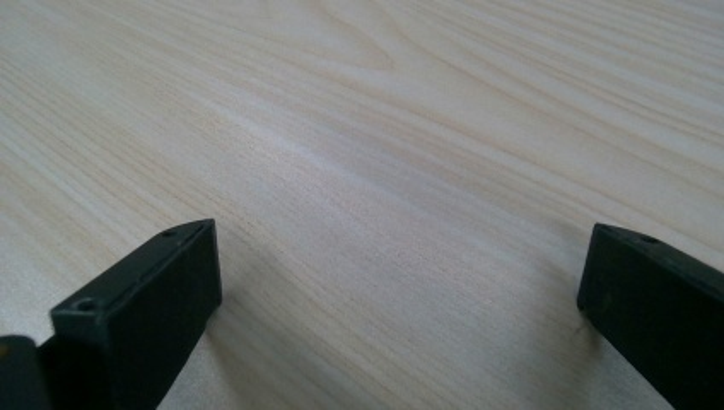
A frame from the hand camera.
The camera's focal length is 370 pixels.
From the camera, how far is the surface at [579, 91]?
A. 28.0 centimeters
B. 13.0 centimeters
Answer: B
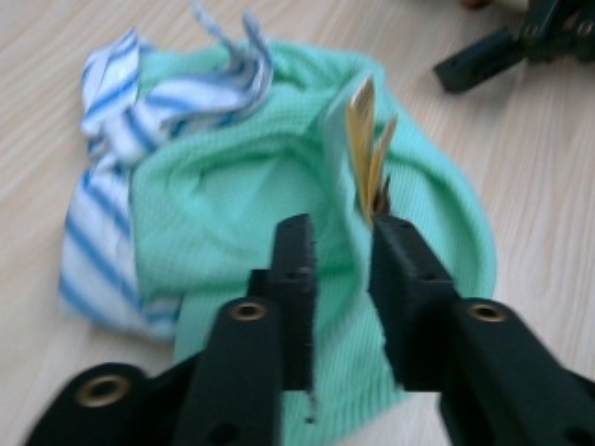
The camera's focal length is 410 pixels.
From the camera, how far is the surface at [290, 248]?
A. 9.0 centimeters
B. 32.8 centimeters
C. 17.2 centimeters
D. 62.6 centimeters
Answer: A
